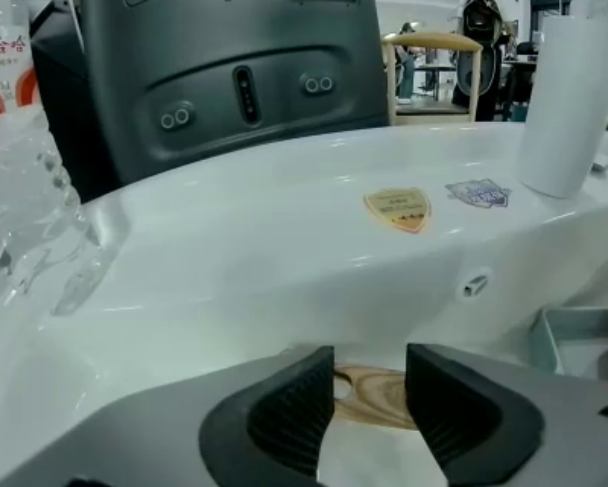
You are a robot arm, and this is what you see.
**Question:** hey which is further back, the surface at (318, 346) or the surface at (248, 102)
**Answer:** The surface at (248, 102).

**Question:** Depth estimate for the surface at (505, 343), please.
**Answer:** Around 0.123 metres.

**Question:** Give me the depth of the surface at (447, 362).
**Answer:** Around 0.075 metres.

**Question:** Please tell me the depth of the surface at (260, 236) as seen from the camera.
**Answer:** Around 0.129 metres.

